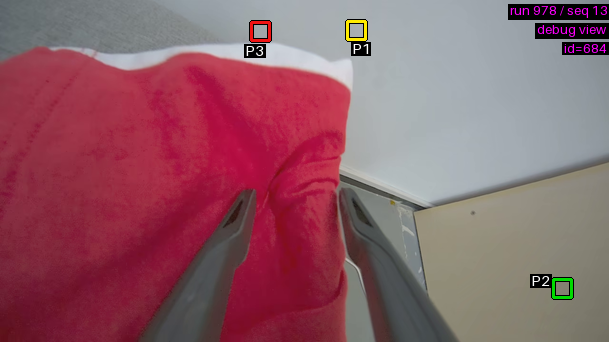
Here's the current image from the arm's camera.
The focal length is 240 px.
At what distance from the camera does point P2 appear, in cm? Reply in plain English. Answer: Maybe 40.2 centimeters.
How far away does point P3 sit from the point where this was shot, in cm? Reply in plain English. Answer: Looks like 32.5 centimeters.
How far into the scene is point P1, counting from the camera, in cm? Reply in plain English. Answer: 30.2 centimeters or so.
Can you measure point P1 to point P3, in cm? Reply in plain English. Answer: About 13.2 centimeters.
